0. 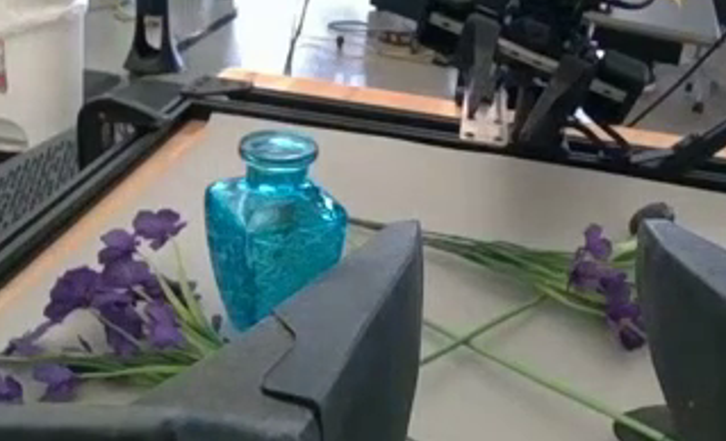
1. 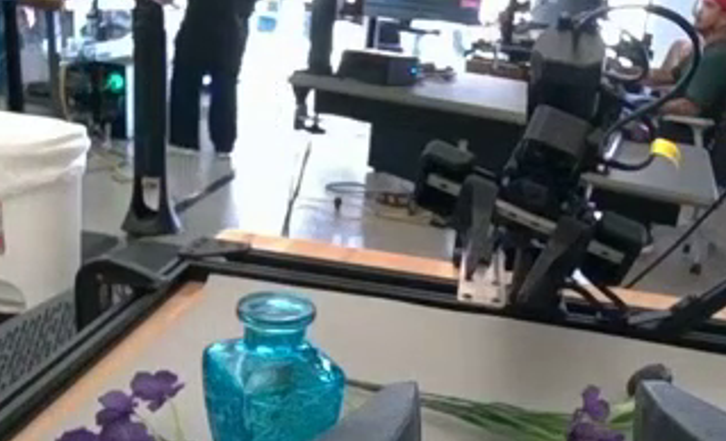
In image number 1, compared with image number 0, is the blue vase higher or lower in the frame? Lower.
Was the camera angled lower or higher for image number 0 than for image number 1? Lower.
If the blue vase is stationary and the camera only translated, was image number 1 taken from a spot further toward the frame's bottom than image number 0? No.
